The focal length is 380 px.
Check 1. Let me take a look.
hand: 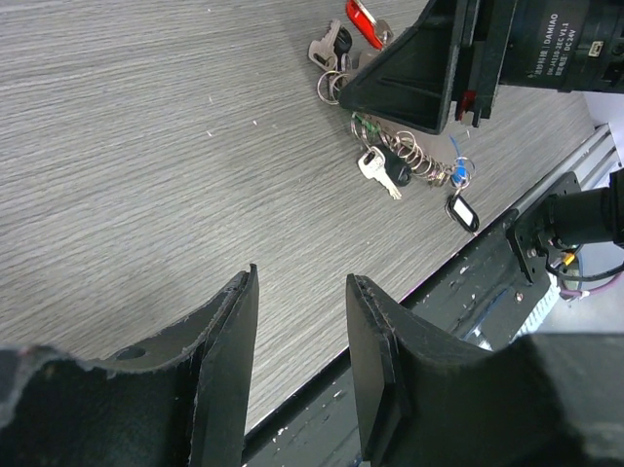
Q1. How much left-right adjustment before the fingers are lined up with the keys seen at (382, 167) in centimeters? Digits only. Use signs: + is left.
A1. -6.3

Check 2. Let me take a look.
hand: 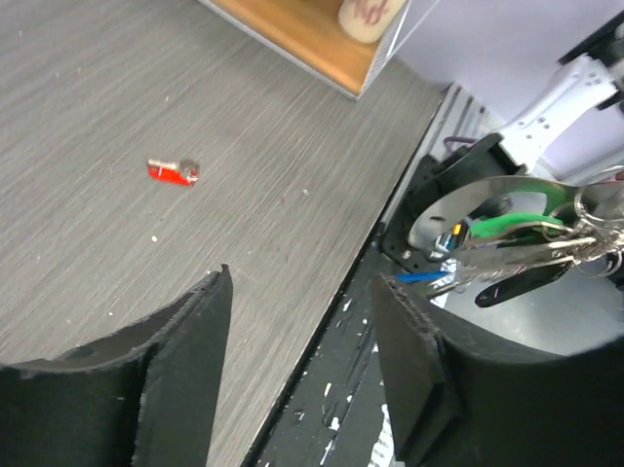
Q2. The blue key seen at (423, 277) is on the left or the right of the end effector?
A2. right

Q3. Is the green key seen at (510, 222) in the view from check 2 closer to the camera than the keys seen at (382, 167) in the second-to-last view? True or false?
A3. false

